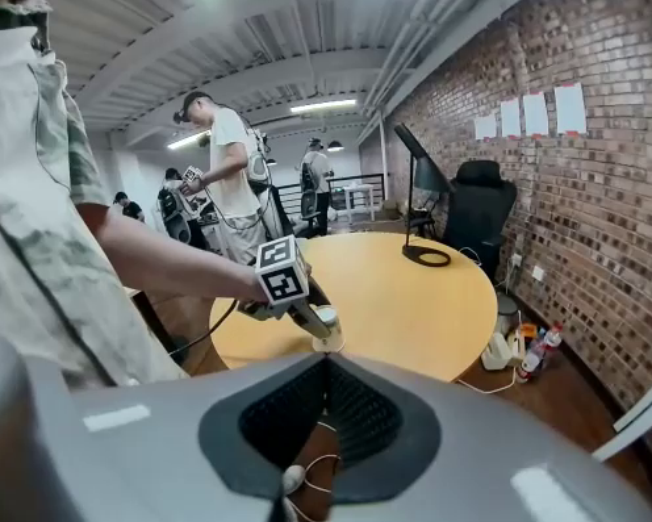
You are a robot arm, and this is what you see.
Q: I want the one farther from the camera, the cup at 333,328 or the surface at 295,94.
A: surface at 295,94
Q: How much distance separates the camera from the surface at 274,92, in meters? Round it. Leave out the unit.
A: 3.01
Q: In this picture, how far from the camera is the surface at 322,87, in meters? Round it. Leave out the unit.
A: 3.08
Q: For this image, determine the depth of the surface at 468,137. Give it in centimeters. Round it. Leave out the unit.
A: 148
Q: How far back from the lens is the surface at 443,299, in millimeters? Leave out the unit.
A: 503
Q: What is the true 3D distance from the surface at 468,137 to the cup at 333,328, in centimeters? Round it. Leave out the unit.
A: 220
